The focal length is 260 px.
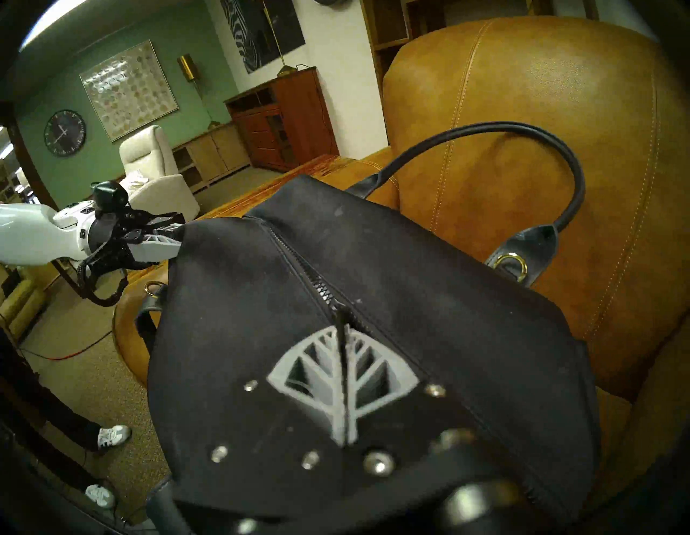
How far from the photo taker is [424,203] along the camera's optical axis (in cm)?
47.9

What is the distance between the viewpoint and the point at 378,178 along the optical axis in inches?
11.57

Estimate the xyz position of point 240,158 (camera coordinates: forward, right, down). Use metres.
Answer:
(3.663, -1.463, -1.501)

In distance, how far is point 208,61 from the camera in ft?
10.860

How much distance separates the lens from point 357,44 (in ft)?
5.431

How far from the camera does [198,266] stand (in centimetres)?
20.6

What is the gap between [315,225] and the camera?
20.0 cm

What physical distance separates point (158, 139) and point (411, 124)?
2.657 m

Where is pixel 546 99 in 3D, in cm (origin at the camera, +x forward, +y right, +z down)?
(28.4, 26.8, -21.3)

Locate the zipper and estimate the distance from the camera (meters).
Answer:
(315, 283), 0.160 meters

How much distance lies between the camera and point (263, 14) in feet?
7.138

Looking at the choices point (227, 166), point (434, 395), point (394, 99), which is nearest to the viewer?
point (434, 395)

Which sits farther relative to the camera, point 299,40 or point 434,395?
point 299,40

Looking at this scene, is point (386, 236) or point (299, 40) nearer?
point (386, 236)

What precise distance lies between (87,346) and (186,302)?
218.5 centimetres

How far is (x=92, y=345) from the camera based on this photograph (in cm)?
150.1

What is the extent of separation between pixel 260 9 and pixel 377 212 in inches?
128.46

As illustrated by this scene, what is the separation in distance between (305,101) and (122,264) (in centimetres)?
239.2
